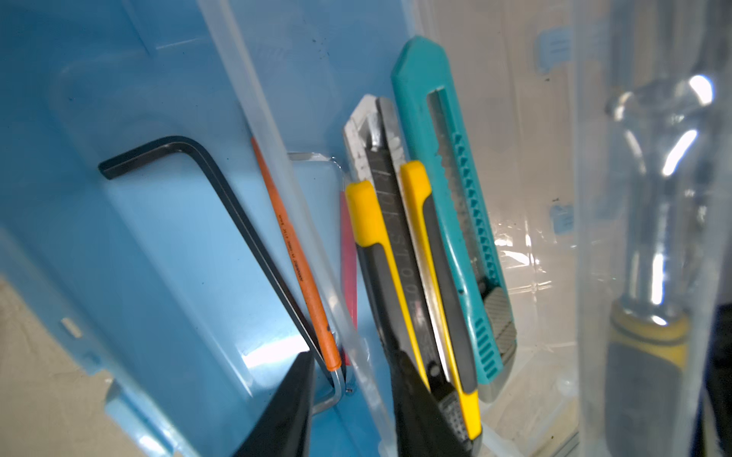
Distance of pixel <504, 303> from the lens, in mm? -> 133 mm.
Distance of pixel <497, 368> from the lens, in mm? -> 125 mm.
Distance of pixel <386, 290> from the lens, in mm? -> 101 mm.
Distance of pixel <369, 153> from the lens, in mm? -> 100 mm.
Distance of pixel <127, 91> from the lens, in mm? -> 124 mm.
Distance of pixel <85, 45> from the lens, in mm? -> 114 mm.
